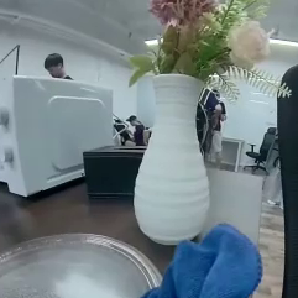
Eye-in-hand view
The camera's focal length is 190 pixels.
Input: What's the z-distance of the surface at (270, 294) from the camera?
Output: ~71.1 cm.
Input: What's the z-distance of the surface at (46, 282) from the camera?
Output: ~16.0 cm.
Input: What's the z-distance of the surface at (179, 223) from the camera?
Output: ~20.3 cm.
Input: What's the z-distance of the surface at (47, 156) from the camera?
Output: ~43.3 cm.
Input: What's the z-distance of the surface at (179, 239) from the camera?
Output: ~20.8 cm.
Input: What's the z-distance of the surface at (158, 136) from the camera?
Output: ~22.9 cm.
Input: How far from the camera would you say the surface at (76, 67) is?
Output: ~453.4 cm.
